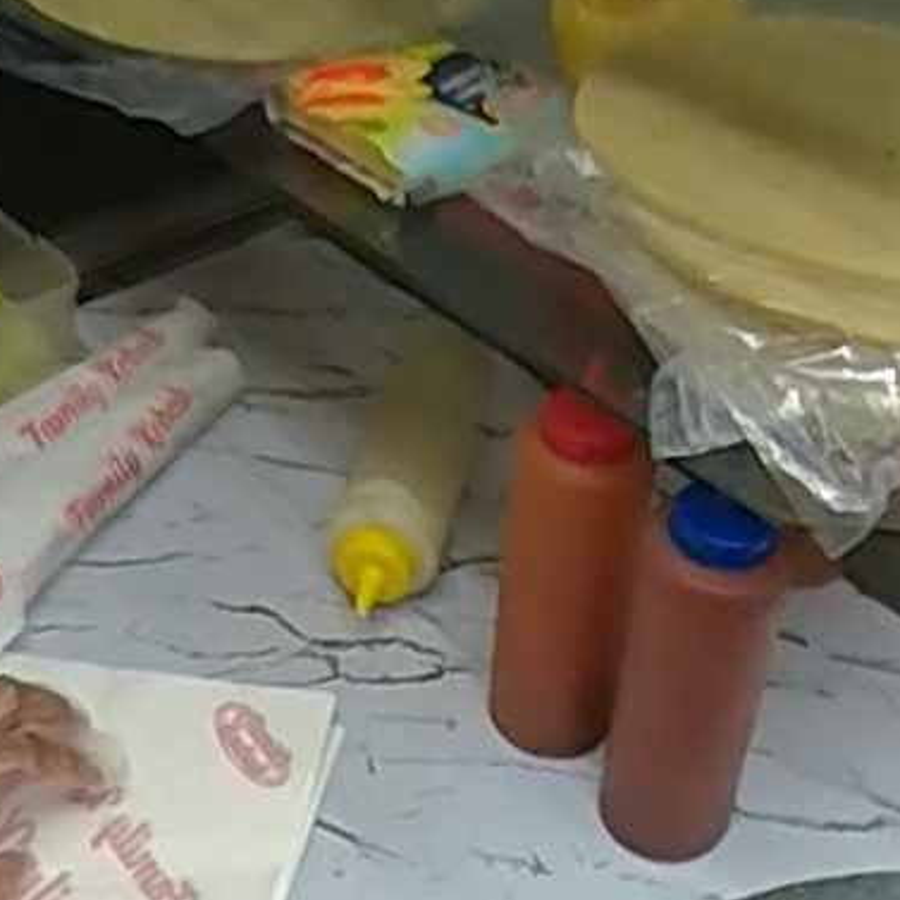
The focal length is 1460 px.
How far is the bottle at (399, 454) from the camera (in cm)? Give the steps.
Opposite edges: (456, 330), (360, 616)
Actual size: about 17.4 cm
Size in pixels = sqrt((456 - 360)^2 + (616 - 330)^2) = 302 px
Distance from the camera = focal length * actual size / size in pixels = 1460 * 17.4 / 302 = 84.1 cm
